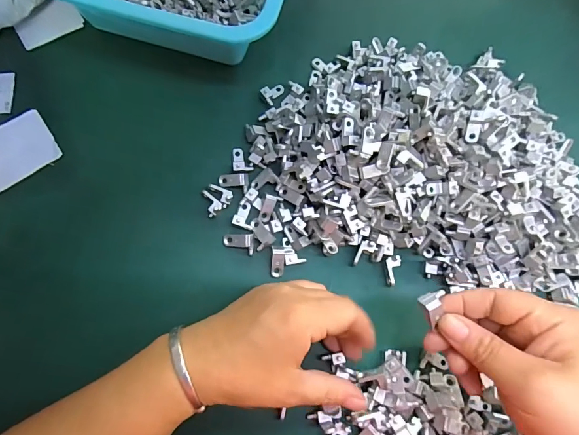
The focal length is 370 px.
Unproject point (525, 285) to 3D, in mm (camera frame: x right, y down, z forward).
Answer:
(188, 54, 304)

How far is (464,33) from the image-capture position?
384 mm

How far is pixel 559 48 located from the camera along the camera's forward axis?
15.32 inches

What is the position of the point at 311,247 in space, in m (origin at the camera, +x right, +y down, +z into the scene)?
(0.018, 0.025, 0.301)

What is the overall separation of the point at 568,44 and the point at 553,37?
0.016 m

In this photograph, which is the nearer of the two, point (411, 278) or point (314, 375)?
point (314, 375)

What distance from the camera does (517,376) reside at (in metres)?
0.199

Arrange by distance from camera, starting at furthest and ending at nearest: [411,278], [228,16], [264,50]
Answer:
[264,50], [411,278], [228,16]

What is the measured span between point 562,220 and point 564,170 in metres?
0.054

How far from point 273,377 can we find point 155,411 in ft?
0.230

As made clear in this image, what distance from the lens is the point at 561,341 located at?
0.657 feet

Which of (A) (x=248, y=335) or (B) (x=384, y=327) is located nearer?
(A) (x=248, y=335)

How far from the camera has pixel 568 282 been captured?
31.1 cm

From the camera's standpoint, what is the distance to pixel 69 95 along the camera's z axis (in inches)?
12.14

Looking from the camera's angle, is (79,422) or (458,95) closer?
(79,422)

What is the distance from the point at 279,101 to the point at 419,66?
0.122m

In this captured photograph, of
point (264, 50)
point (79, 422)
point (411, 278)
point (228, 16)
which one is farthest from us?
point (264, 50)

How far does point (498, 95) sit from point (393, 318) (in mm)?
207

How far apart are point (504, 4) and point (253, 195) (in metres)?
0.341

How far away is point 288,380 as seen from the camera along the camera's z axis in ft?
0.723

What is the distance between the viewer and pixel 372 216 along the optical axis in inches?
11.48

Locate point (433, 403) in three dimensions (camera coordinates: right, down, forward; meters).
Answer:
(0.102, 0.132, 0.266)

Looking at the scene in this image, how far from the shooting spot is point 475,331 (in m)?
0.223
